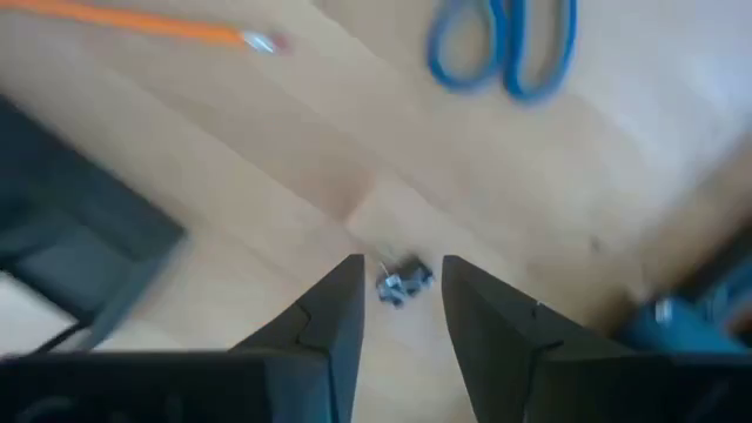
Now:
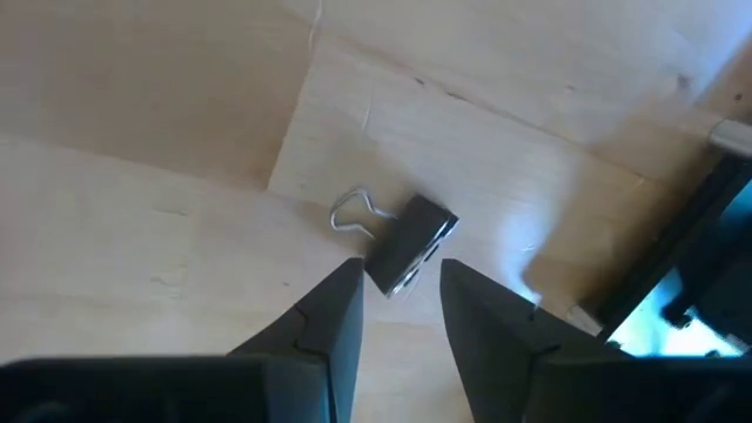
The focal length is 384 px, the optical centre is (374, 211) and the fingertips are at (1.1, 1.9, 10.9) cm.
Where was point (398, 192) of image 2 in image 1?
[405, 251]
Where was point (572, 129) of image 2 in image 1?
[515, 253]
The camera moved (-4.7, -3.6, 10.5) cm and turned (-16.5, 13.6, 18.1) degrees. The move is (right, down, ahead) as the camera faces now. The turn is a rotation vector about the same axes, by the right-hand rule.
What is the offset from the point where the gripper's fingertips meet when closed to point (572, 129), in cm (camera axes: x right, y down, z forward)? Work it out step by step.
Match in image 1: (515, 253)
Lens distortion: small
With the camera's turn undone = (515, 253) rotated by (16.5, -13.6, -18.1) degrees = (410, 113)
Parallax in x = 410 - 572 = -162 px
Pixels from centre = 410 - 374 = 36 px
Depth = (focal length × move right - pixels from centre × move ahead) / parallax = (384 × (-4.7) - 36 × 10.5) / (-162) = (-1804.8 - 378) / (-162) = -2182.8 / (-162) = 13.5 cm
Right of the camera = (x - centre x) × depth / focal length = (572 - 374) × 13.5 / 384 = 7.0 cm
Down from the camera = (y - centre y) × depth / focal length = (129 - 211) × 13.5 / 384 = -2.9 cm
From the fingertips = (right, down, depth) - fingertips = (7.0, -2.9, 13.5) - (1.1, 1.9, 10.9) = (5.9, -4.8, 2.6) cm
Between the fingers? no
